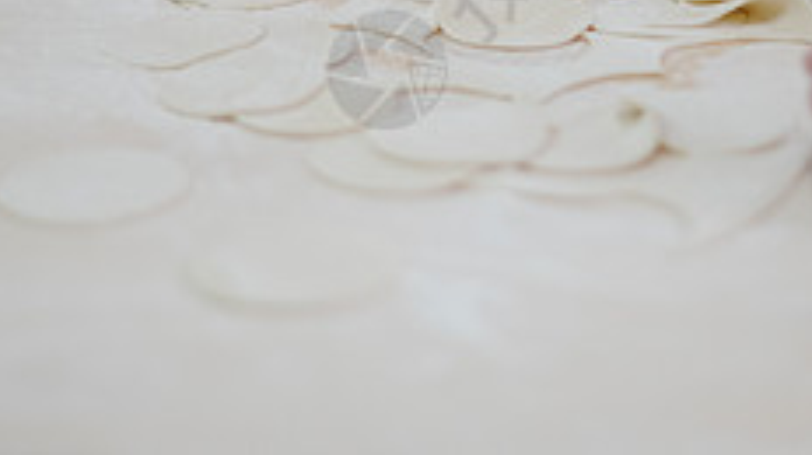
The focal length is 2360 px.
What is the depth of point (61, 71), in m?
1.051
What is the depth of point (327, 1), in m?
1.133
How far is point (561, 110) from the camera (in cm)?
101.4
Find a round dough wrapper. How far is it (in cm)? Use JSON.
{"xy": [292, 271], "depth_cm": 89.7}
